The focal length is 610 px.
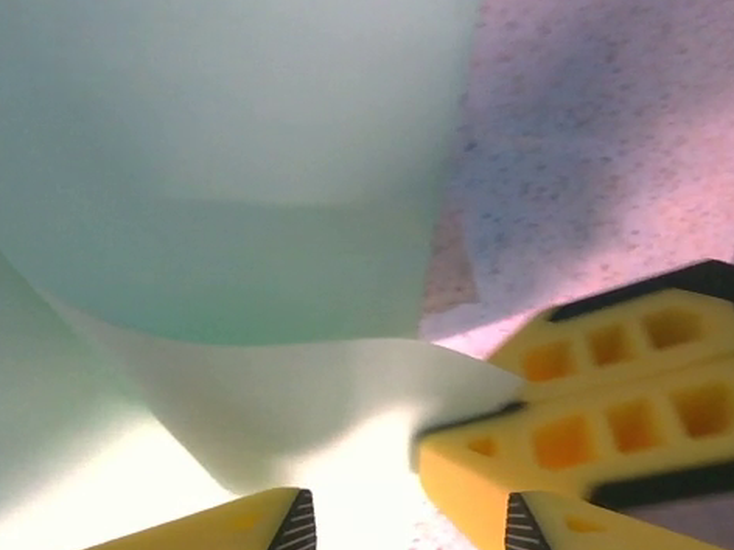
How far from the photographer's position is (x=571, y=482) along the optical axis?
9.3cm

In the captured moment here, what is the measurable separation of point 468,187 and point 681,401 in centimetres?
7.3

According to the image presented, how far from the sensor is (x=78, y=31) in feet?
0.295

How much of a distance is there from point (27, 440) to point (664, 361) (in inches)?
4.22

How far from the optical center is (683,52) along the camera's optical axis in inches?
8.08

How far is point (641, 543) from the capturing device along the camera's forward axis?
68mm

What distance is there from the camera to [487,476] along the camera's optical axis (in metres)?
0.101

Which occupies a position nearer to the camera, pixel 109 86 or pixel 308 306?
pixel 109 86

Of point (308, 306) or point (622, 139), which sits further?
point (622, 139)

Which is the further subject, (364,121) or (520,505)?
(364,121)

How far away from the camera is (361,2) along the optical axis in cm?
11.9

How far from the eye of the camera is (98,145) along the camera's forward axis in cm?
9.5

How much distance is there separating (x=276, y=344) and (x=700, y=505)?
0.264 ft

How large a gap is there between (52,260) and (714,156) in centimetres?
24.6

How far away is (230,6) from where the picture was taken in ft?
0.338

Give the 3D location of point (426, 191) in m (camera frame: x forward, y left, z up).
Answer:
(0.142, -0.014, 0.019)

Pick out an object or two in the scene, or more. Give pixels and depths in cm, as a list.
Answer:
- table [590,126]: 17.9 cm

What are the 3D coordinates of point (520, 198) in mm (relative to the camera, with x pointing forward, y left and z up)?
(165, -42, 21)
